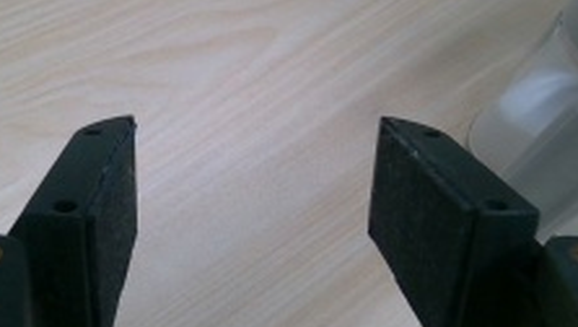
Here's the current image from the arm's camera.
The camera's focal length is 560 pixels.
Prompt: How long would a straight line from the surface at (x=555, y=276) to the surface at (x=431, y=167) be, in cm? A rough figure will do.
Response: 3cm.

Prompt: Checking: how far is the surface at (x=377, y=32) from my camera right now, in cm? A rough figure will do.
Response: 27cm.

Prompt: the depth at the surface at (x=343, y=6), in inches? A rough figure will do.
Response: 11in.

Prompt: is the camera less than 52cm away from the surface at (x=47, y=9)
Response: Yes.

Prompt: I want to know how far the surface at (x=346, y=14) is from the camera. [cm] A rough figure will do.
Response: 27cm.

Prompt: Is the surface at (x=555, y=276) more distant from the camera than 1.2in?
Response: Yes.

